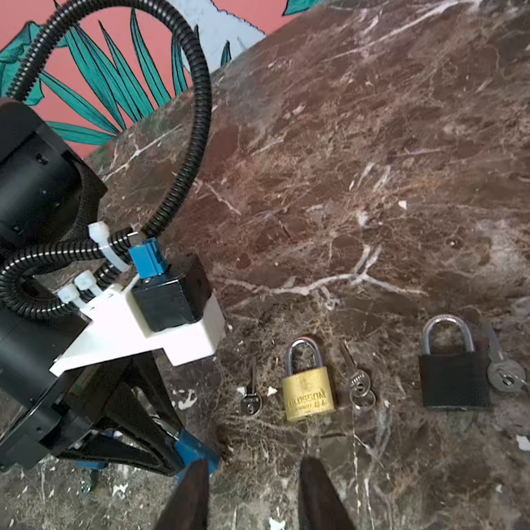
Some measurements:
If I poke the black lock on its left side, will it slide toward the centre of the photo?
A: no
B: yes
=> A
To keep the black lock from colliding with the brass padlock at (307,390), which sideways direction in the image should it not be moved, left or right?
A: right
B: left
=> B
Counting the key at (506,373) and the brass padlock, how many lie further left in the image than the brass padlock: one or none?
A: one
B: none
=> B
Suppose the key at (506,373) gets flicked horizontally so it crosses the whole picture before leaving. Does it go right or left?
A: left
B: right
=> A
